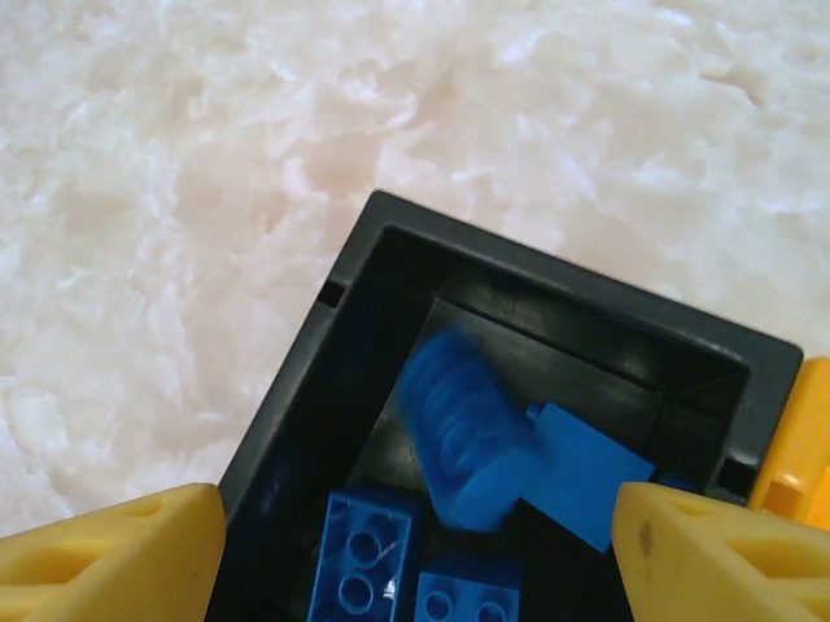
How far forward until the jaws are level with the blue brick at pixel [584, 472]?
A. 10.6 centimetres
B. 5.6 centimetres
B

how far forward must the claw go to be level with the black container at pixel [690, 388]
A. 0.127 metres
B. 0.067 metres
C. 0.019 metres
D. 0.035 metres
B

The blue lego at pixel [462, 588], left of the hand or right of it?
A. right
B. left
A

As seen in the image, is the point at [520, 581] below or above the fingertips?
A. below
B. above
A

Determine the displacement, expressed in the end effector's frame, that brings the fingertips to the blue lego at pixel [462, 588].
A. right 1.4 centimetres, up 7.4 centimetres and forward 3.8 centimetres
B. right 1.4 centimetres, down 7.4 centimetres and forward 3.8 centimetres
B

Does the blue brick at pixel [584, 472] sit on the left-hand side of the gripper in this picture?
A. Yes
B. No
B

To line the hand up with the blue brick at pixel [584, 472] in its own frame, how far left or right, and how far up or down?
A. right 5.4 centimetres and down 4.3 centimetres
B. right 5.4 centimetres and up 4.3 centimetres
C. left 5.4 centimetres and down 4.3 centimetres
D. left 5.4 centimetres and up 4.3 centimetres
A

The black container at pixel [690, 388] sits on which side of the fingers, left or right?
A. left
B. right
B

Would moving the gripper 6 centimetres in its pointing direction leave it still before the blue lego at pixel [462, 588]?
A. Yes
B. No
B

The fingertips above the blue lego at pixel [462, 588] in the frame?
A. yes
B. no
A

